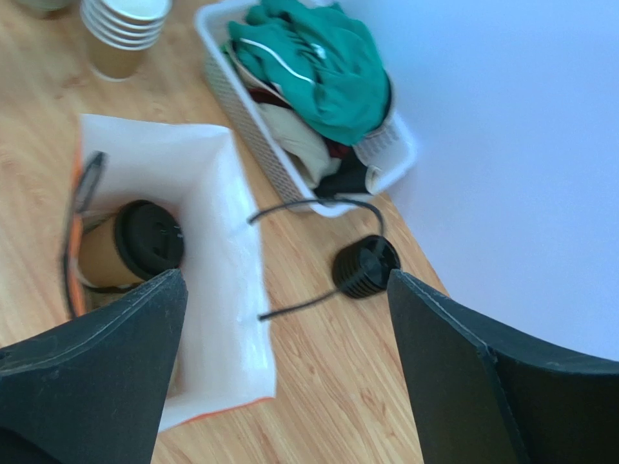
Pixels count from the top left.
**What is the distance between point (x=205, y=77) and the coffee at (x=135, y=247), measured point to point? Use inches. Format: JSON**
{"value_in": 14}

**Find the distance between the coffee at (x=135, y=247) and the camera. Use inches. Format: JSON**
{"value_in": 16}

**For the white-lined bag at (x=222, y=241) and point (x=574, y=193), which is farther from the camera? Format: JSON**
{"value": "point (x=574, y=193)"}

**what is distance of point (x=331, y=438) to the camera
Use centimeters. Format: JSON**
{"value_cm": 59}

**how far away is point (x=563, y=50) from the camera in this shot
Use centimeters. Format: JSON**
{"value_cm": 52}

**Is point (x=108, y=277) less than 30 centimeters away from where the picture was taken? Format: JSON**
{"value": false}

